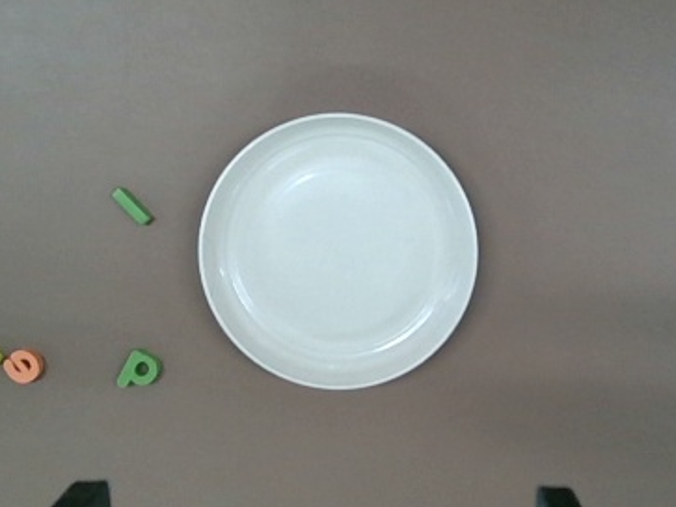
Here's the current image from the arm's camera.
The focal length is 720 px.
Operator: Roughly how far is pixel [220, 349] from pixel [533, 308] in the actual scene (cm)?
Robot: around 23.8 cm
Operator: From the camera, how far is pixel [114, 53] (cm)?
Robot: around 52.8 cm
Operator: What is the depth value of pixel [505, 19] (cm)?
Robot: around 50.5 cm
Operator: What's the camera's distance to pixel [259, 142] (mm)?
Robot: around 504 mm
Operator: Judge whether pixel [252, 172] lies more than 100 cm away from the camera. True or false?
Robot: false
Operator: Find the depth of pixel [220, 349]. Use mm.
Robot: around 555 mm
